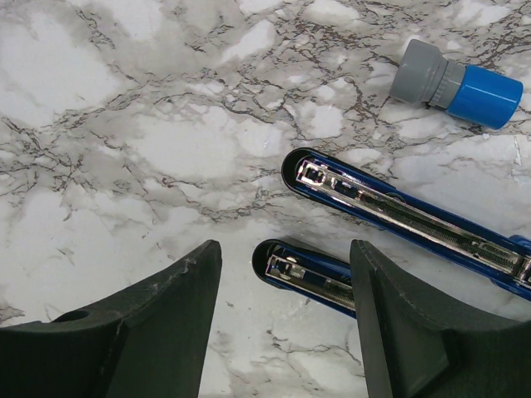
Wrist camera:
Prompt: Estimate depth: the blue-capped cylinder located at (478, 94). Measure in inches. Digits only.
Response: 7

